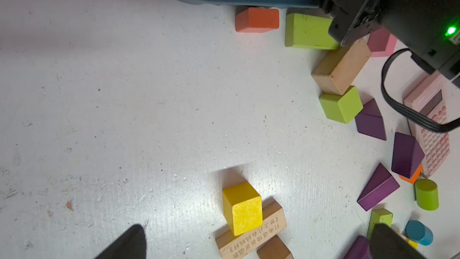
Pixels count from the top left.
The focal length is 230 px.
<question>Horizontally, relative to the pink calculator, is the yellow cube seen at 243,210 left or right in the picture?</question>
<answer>left</answer>
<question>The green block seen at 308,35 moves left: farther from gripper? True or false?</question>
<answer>false</answer>
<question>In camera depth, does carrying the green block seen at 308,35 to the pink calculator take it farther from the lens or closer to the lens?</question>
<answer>farther</answer>
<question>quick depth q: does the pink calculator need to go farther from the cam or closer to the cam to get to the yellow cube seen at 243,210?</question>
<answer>closer</answer>
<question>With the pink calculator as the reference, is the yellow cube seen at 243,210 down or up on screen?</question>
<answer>down</answer>
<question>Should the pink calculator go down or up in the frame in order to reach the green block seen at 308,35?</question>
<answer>up</answer>
